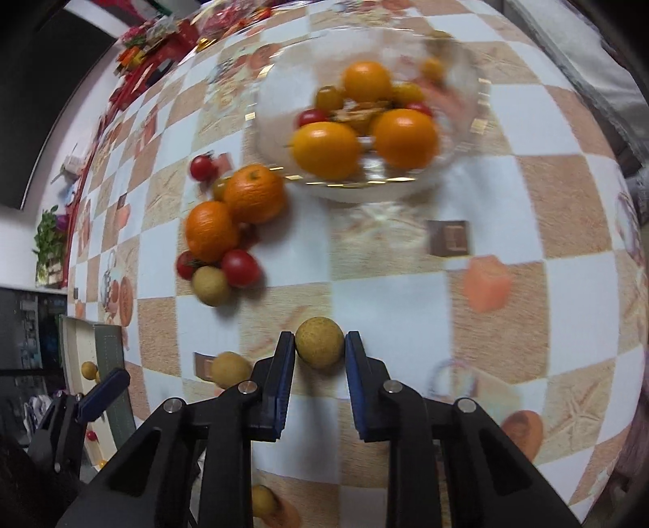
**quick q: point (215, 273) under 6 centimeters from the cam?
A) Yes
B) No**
B

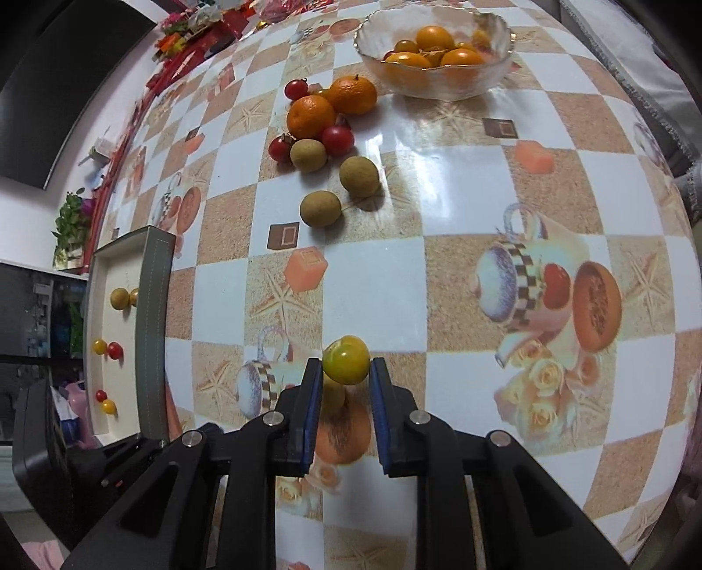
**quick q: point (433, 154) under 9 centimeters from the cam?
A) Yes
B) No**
B

